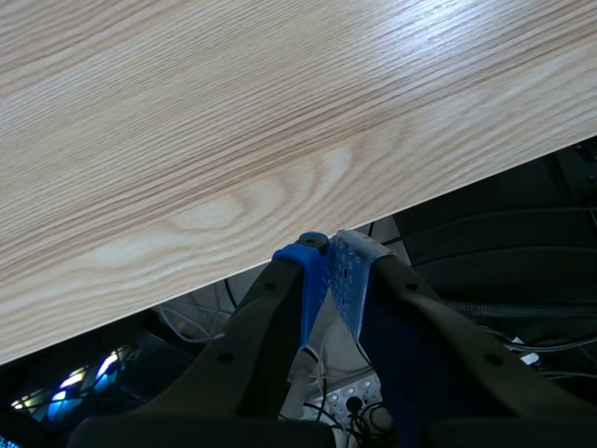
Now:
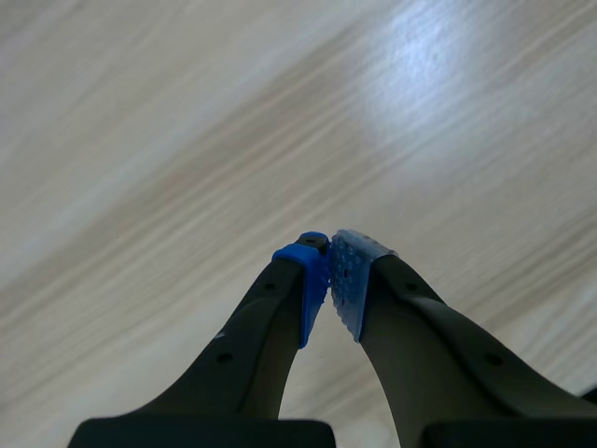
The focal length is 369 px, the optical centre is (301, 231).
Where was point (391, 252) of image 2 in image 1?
on the gripper
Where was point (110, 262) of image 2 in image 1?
out of view
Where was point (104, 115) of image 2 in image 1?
out of view
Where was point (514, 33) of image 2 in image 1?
out of view
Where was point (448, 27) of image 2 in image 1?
out of view
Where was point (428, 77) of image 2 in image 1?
out of view
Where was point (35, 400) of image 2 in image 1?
out of view
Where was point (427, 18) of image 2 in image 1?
out of view
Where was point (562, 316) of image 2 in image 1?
[493, 103]
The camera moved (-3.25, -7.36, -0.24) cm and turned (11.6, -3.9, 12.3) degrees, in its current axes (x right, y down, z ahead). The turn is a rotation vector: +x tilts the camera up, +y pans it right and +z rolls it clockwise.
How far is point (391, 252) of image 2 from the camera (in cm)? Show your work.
In image 1: it moves with the camera, so can't triangulate
Estimated depth ≈ 10.9 cm
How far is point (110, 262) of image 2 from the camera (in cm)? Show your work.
In image 1: out of view, so can't triangulate
Estimated depth ≈ 20.5 cm
